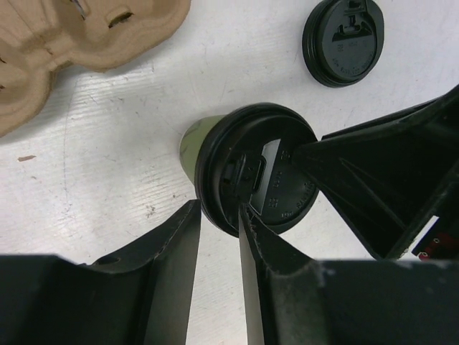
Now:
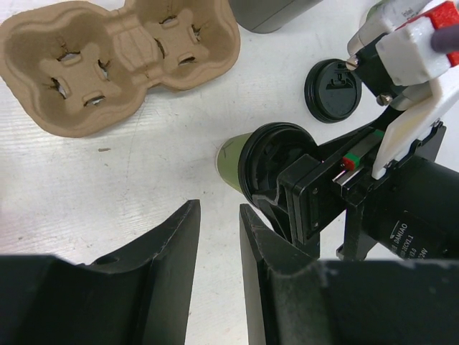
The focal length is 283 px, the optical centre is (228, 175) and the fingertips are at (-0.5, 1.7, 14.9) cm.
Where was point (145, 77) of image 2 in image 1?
[48, 54]
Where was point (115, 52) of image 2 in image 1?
out of view
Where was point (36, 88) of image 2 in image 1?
out of view
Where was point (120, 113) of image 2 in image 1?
[11, 115]
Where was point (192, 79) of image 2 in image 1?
[120, 50]
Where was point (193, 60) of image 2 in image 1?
[127, 18]
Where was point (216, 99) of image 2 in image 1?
[177, 71]
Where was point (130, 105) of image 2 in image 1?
[26, 101]
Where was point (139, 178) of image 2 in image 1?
[83, 189]
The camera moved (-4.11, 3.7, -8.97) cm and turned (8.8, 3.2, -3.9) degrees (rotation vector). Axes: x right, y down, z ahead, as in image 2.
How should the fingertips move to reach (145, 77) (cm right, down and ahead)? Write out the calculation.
In image 1: (48, 54)
Lens distortion: small
Corrected for the turn = (48, 54) rotated by (-8.8, -3.2, 3.9) degrees = (43, 87)
Shift in x = 43 - 145 = -102 px
Pixels from centre = 43 - 228 = -185 px
Depth = (focal length × move right - pixels from centre × move ahead) / shift = (283 × (-4.11) - (-185) × (-8.97)) / (-102) = (-1163.13 - 1659.45) / (-102) = -2822.58 / (-102) = 27.7 cm
Right of the camera = (x - centre x) × depth / focal length = (145 - 228) × 27.7 / 283 = -8.1 cm
Down from the camera = (y - centre y) × depth / focal length = (77 - 175) × 27.7 / 283 = -9.6 cm
From the fingertips = (right, down, depth) - fingertips = (-8.1, -9.6, 27.7) - (-0.5, 1.7, 14.9) = (-7.6, -11.3, 12.8) cm
If I closed now, would that point be between the fingertips? no
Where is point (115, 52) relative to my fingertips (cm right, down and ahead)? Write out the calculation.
In image 1: out of view, so can't triangulate
Depth by eye ≈ 25.2 cm
Right of the camera ≈ -10.1 cm
Down from the camera ≈ -11.1 cm
From the fingertips = (right, down, depth) - fingertips = (-10.1, -11.1, 25.2) - (-0.5, 1.7, 14.9) = (-9.6, -12.8, 10.3) cm
If I closed now, would that point be between the fingertips? no
